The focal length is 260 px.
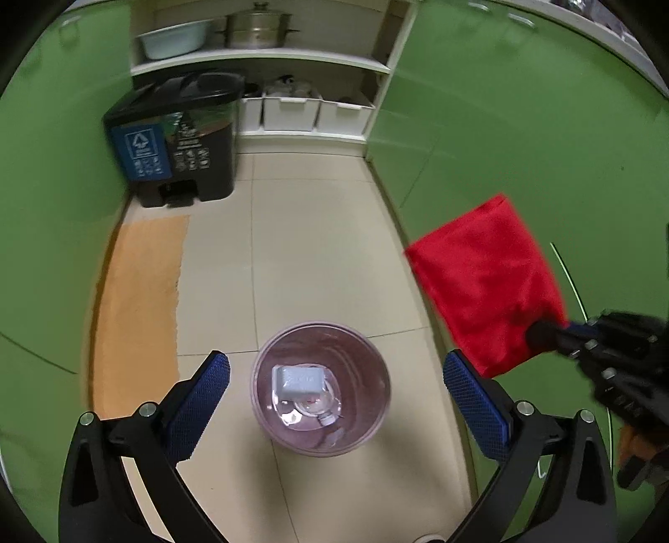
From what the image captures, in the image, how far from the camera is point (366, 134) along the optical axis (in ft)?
3.091

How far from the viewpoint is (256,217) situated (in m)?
0.739

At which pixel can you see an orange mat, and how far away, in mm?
(138, 300), 529 mm

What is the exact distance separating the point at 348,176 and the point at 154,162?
0.690 metres

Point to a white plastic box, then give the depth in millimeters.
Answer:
(298,380), 463 millimeters

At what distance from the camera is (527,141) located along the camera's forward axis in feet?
1.022

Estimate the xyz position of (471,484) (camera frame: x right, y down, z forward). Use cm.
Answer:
(35.6, 53.8, 45.5)

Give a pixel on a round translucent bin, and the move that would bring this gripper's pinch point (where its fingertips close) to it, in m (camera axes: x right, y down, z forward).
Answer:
(259, 401), offset (-0.117, 0.145, 0.216)

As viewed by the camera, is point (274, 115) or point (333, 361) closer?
point (333, 361)

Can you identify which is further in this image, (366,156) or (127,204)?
(366,156)

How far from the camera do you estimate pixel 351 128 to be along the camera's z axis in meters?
0.908

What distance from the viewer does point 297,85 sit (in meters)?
0.830

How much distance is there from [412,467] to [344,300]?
467 mm

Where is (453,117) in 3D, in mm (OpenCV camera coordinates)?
(279, -398, 482)

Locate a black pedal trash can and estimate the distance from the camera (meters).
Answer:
(176, 138), 0.496 meters

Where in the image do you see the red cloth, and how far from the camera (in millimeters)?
(485, 284), 155 millimeters

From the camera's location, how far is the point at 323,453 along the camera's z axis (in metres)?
0.313

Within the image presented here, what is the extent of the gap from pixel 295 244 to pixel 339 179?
1.178 ft

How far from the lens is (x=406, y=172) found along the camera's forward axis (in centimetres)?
72.3

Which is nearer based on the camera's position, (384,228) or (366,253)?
(366,253)

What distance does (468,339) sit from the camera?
16.1cm

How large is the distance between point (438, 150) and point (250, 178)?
625 millimetres
